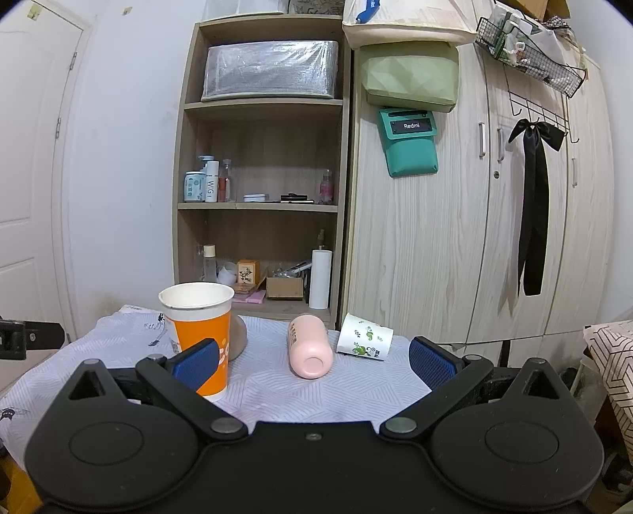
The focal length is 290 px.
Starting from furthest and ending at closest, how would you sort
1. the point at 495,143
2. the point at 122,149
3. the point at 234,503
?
the point at 122,149, the point at 495,143, the point at 234,503

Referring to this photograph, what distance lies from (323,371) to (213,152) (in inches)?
36.80

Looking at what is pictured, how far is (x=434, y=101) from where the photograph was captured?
21.70 inches

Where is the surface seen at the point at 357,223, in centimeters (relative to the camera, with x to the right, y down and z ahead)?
(11.3, -12.7, 72.8)

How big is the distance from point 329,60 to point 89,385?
0.89 metres

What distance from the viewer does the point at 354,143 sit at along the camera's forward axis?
0.69 metres

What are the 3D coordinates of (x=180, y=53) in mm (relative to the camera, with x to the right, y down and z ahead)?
(-608, -1014, 969)

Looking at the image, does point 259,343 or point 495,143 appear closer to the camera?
point 259,343

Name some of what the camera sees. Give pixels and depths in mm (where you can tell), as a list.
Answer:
- orange cup (201, 332)
- pink cup (310, 348): 389 mm
- leaf-print cup (365, 338): 445 mm

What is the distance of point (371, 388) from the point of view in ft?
1.25

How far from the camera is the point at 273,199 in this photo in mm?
1047

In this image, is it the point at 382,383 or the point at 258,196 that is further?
the point at 258,196

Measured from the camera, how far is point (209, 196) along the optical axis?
81.9 cm

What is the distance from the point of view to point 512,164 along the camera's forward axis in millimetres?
676

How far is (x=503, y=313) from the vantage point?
2.589 feet

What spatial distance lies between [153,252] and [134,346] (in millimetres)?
886

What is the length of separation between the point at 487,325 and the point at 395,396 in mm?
618

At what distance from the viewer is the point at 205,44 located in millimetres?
707
